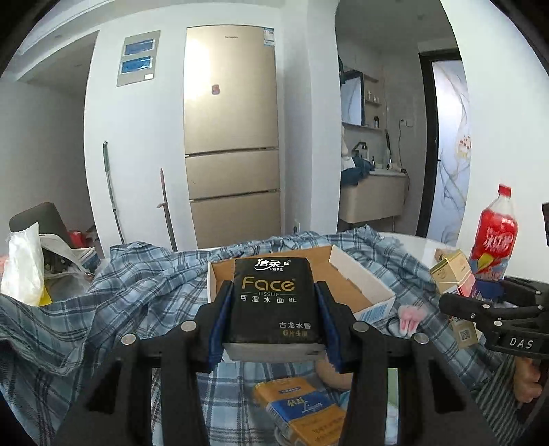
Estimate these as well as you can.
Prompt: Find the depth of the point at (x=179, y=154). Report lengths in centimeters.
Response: Approx. 139.2 cm

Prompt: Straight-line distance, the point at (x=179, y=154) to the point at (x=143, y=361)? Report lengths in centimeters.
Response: Approx. 161.6 cm

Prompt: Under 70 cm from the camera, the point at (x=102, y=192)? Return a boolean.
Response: False

